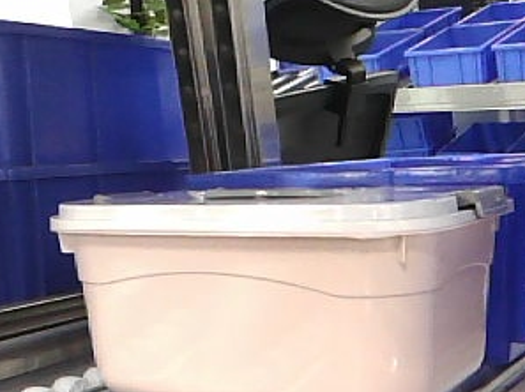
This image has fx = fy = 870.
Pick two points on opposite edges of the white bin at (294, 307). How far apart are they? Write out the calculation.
Real span: about 30.1 cm
Opposite edges: (87, 307), (486, 307)
Apparent span = 486 - 87 = 399 px
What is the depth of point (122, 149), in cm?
109.2
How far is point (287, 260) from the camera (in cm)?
57.0
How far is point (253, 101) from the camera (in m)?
1.030
